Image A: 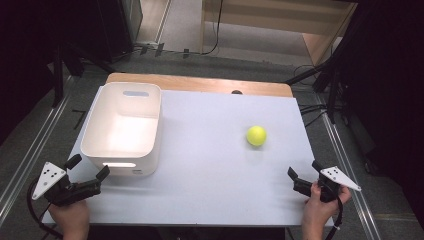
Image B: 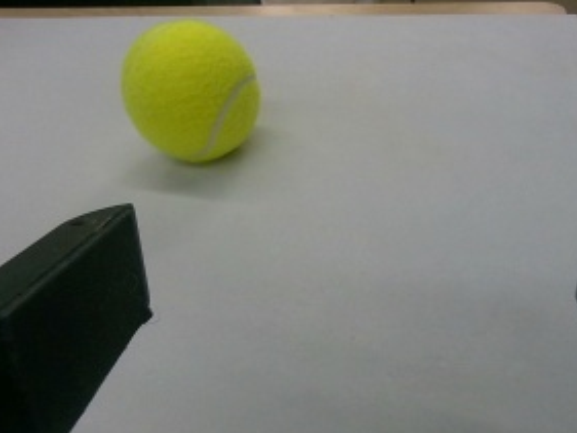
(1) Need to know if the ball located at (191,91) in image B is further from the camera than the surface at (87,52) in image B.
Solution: no
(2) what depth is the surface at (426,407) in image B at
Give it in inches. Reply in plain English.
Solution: From where the picture was taken, the surface at (426,407) in image B is about 4.9 in away.
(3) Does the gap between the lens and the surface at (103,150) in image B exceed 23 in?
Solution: no
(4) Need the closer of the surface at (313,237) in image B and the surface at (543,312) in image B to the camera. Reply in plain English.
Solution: Out of the surface at (313,237) in image B and the surface at (543,312) in image B, closest to the camera is the surface at (543,312) in image B.
